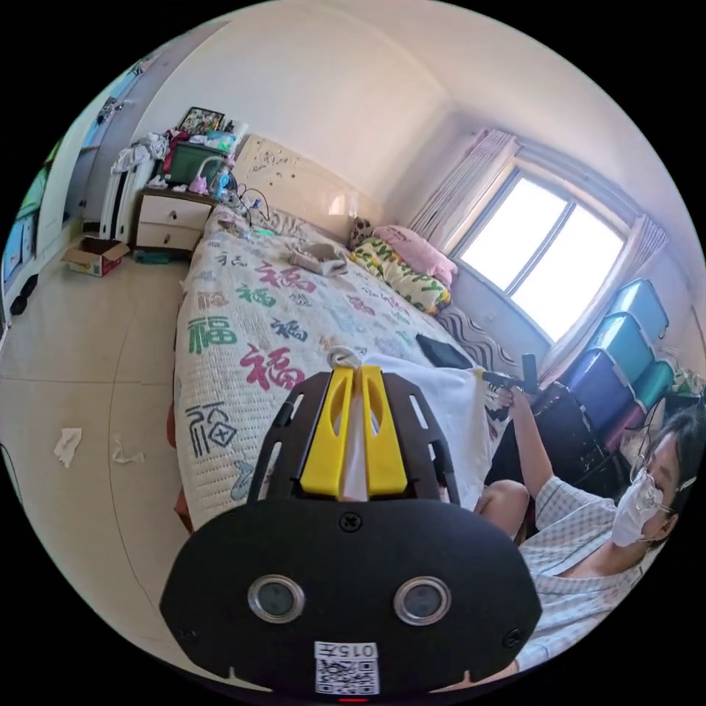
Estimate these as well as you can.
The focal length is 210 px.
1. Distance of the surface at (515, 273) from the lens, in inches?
63.5 inches
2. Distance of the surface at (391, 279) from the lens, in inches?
63.7 inches
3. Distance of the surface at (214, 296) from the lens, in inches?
16.4 inches
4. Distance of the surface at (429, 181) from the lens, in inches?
72.3 inches
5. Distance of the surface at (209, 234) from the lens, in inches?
25.9 inches
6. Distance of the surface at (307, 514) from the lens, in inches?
1.8 inches
